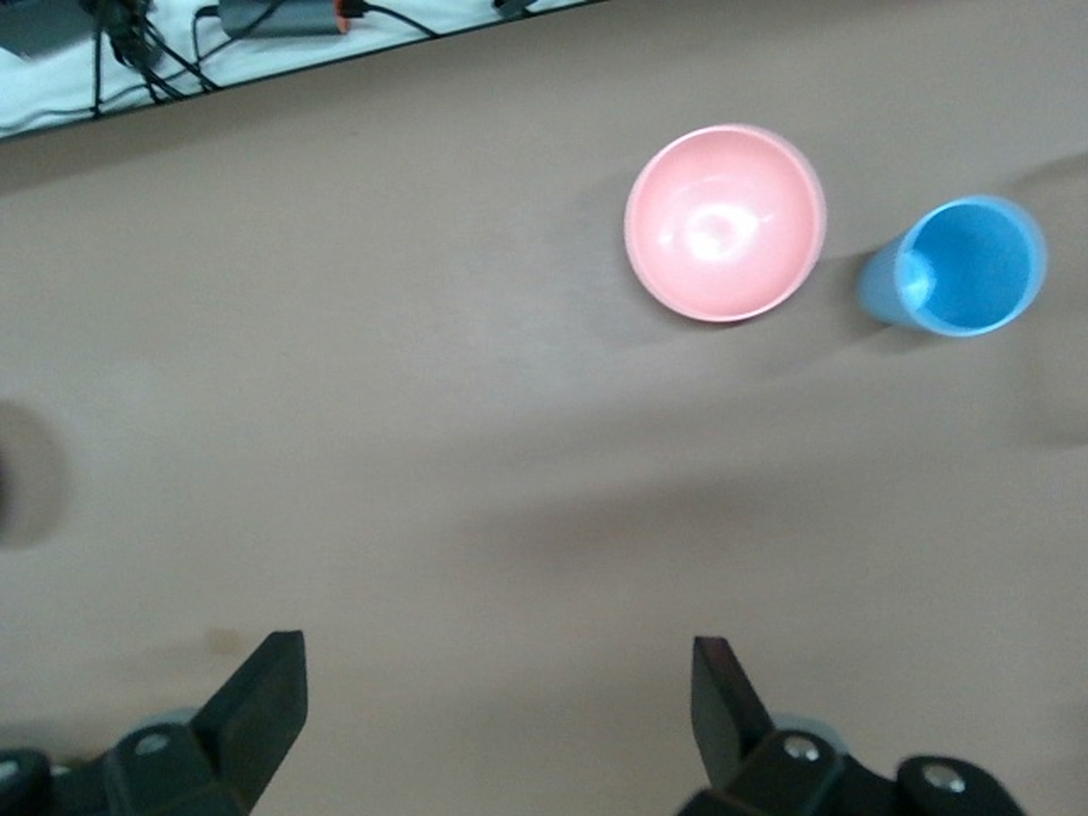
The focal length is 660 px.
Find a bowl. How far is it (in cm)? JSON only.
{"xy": [726, 211], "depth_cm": 49.8}
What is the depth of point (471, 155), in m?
0.526
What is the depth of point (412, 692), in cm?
56.8
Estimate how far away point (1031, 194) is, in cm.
49.2
